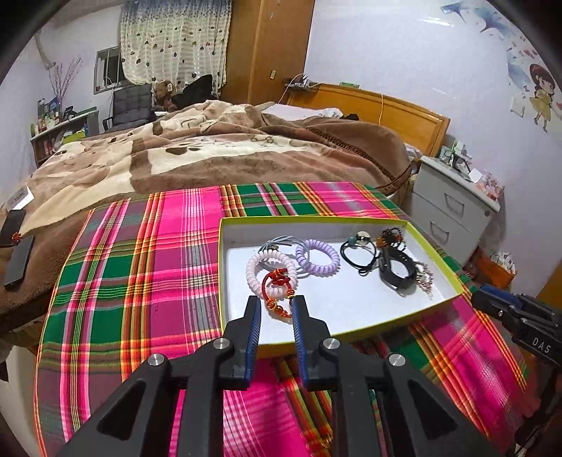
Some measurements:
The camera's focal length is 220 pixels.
<question>Along the viewing direction, how far away is the point at (168, 114), in centimeters?</question>
<answer>106.7 centimeters.</answer>
<question>Along the viewing direction, how far away is the brown blanket located at (211, 155), in centimeters?</question>
<answer>63.2 centimeters.</answer>
<question>Along the viewing direction, how far away is the rhinestone clip located at (425, 278), in centimeters?</question>
<answer>23.6 centimeters.</answer>
<question>Along the viewing direction, how far away is the plaid cloth located at (141, 281), in centimeters?</question>
<answer>19.2 centimeters.</answer>
<question>Along the viewing direction, how far away is the point at (382, 376), in centimeters?</question>
<answer>6.1 centimeters.</answer>
<question>Along the viewing direction, how far away is the point at (132, 126), in centimeters?</question>
<answer>139.7 centimeters.</answer>
<question>How much more depth does the point at (445, 270) have than the point at (289, 338), in centimeters?</question>
<answer>5.5 centimeters.</answer>
<question>Find the distance between the point at (330, 277) and the camera. (in centimeters)</question>
<answer>23.1 centimeters.</answer>
